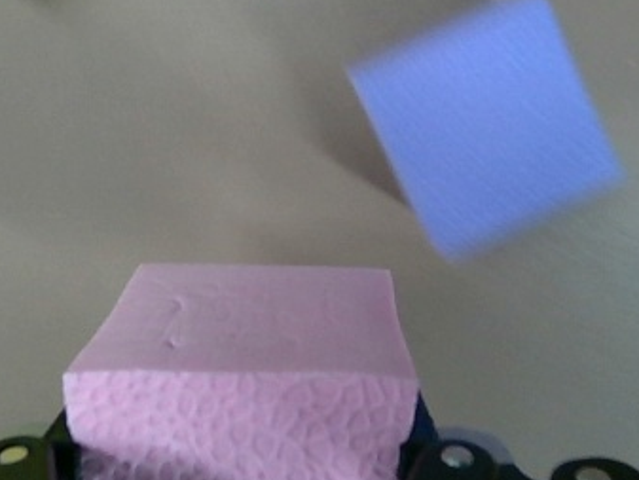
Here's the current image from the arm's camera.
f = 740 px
<question>Which side of the blue block located at (480, 110), left or right from the camera's view, is farther from the pink block located at (241, 395) for a hand to reach in?</question>
<answer>right</answer>
<question>Which way, left or right, should you tell someone standing in front of the camera and facing it to turn so the blue block located at (480, 110) is straight ahead?</question>
<answer>left</answer>
<question>Would the pink block located at (241, 395) need a longer hook than the blue block located at (480, 110) to pull it in to the camera?</question>
<answer>no</answer>
<question>Is it true that the pink block located at (241, 395) is closer to the camera than the blue block located at (480, 110)?</question>
<answer>yes</answer>
